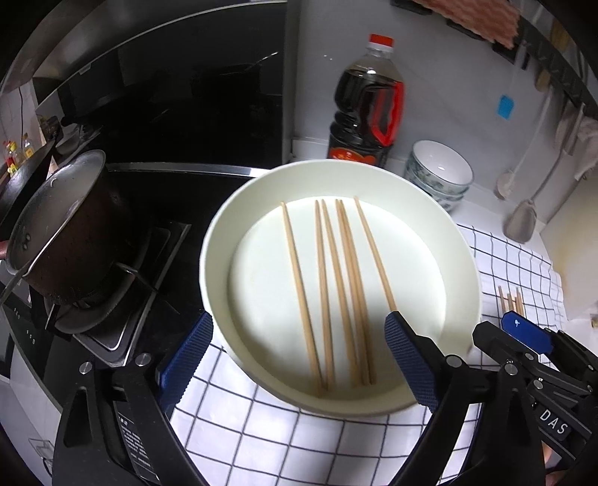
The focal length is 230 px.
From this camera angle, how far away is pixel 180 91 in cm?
27.4

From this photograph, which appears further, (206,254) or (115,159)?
(115,159)

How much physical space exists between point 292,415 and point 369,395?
7.8cm

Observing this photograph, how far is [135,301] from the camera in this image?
0.763 ft

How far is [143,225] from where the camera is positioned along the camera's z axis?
25.5 cm

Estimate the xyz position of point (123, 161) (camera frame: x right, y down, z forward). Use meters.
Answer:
(-0.434, -0.220, 0.414)

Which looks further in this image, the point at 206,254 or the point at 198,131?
the point at 198,131

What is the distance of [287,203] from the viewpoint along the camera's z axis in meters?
0.314

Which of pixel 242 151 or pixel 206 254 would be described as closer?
pixel 206 254

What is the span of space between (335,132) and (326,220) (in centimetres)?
13.3

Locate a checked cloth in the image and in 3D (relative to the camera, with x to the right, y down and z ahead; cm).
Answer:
(284, 437), at (-1.5, 18.3, 17.0)

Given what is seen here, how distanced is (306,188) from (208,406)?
29.1 cm

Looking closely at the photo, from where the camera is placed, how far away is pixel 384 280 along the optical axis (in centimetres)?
25.4

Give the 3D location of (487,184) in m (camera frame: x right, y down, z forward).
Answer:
(0.418, -0.146, 0.368)

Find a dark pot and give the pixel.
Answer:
(63,224)

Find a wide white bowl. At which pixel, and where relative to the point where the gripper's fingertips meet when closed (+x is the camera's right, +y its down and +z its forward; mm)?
[217,262], offset (-83, -22, 92)

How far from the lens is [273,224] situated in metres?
0.292

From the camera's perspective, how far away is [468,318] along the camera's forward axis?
18.2 centimetres

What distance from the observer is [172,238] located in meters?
0.299

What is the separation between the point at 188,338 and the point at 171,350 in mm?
10
